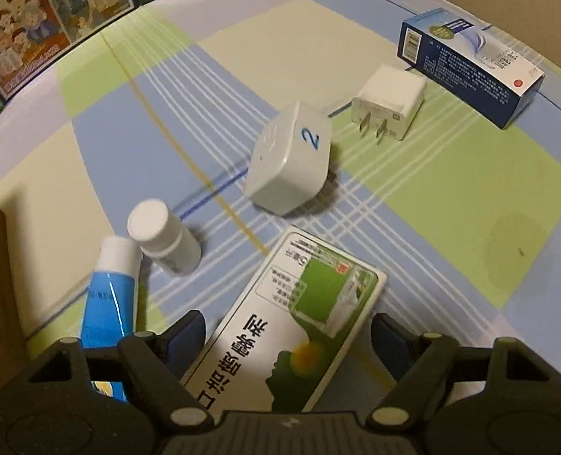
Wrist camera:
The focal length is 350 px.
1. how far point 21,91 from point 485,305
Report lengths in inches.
20.6in
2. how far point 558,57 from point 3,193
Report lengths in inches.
41.6in
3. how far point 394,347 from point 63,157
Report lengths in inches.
11.4in
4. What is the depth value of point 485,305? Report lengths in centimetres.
16.8cm
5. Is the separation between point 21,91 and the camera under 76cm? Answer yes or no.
yes
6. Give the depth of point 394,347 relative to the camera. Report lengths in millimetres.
110mm
